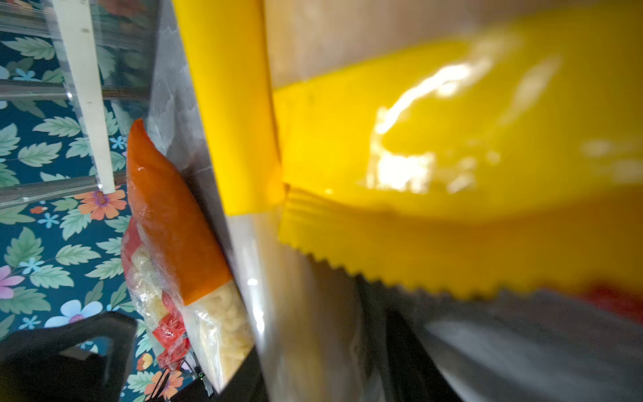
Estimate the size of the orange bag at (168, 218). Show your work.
Actual size ≈ 14.3 cm
Edge pixels: (128, 142), (207, 293)
Size in pixels = √((207 - 128)² + (293 - 142)²) = 170 px
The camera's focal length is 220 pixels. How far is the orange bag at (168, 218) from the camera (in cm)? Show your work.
Distance from the camera = focal length × actual size / size in pixels = 220 × 14.3 / 170 = 18.5 cm
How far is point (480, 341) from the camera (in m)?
0.075
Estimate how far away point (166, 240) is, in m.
0.200
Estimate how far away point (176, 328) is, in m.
0.359
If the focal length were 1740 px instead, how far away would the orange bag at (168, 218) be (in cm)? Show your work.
Distance from the camera = focal length × actual size / size in pixels = 1740 × 14.3 / 170 = 146.4 cm
